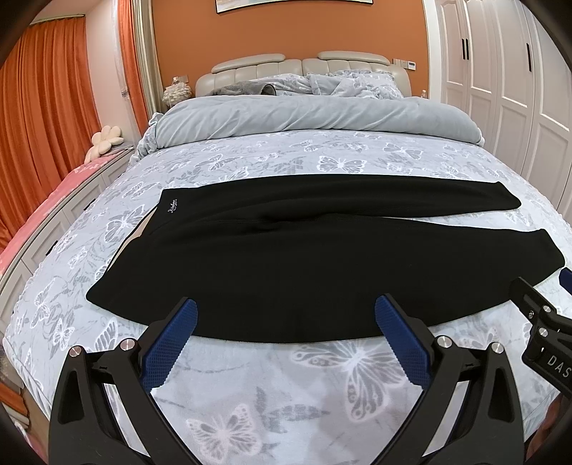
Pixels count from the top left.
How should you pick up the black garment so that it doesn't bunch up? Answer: Grip two edges and lift slowly.
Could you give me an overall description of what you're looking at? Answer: I'm looking at a bedroom with a large bed, where a black garment is spread out on the cover. Behind it are a bulky grey duvet and a padded headboard against an orange wall. There are orange curtains on the left and white wardrobe doors on the right.
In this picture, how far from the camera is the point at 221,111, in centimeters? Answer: Approx. 91 cm
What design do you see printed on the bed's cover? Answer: It is printed with butterflies.
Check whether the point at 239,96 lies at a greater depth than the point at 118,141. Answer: No
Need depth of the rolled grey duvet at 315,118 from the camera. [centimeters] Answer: Approx. 84 cm
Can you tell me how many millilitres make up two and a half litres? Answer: 2,500 millilitres
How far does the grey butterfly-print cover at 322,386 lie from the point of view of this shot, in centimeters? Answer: Approx. 17 cm
